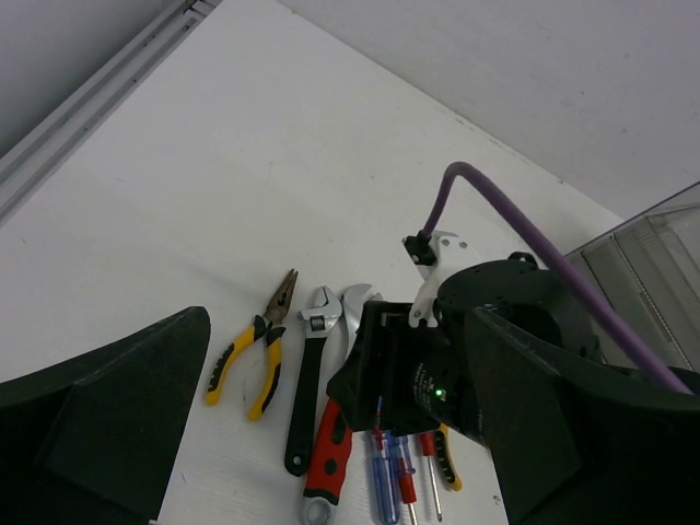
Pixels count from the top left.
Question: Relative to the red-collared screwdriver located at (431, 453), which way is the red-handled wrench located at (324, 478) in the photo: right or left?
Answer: left

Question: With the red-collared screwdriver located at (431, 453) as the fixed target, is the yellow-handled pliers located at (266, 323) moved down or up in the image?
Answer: down

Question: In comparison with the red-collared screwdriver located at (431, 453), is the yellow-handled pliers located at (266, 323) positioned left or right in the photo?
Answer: left

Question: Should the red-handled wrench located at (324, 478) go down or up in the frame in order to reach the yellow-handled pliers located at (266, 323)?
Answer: up

